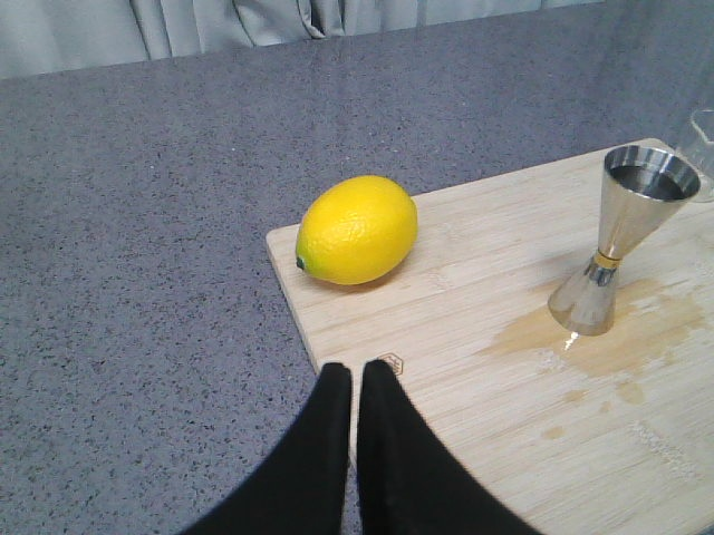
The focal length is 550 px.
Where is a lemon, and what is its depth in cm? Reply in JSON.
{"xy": [357, 229], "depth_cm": 33.2}
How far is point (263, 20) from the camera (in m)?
0.644
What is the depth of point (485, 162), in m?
0.508
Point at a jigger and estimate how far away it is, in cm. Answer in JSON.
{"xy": [625, 239], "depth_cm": 30.0}
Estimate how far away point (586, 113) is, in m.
0.573
